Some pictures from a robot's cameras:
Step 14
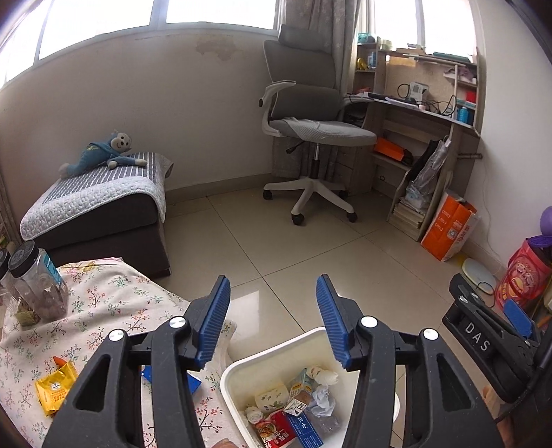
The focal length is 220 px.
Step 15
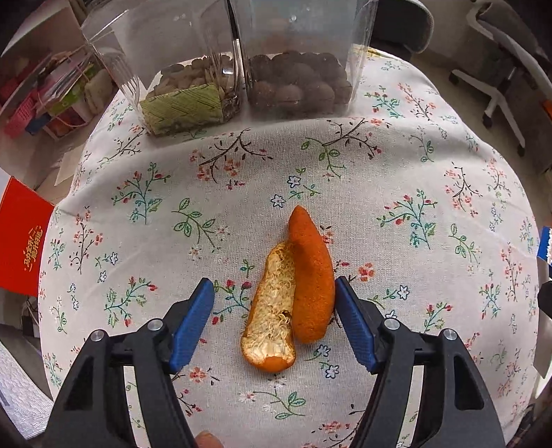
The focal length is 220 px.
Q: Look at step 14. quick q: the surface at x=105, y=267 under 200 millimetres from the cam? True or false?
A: false
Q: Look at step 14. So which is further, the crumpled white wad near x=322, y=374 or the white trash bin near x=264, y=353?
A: the crumpled white wad
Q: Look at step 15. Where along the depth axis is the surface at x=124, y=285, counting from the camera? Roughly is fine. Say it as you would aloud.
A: one hundred seventeen millimetres
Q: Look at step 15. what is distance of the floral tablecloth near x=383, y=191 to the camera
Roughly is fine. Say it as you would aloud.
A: one hundred thirty-seven millimetres
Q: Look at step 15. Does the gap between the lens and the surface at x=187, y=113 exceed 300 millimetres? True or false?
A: false
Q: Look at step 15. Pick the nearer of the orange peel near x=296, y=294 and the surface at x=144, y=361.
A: the surface at x=144, y=361
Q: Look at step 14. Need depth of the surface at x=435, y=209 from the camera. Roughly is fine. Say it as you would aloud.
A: nine hundred thirty-six millimetres
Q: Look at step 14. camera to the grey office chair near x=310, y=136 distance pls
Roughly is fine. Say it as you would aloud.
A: eight hundred thirty-nine millimetres
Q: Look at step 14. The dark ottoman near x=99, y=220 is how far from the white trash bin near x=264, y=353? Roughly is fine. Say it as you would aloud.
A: five hundred seventy-one millimetres
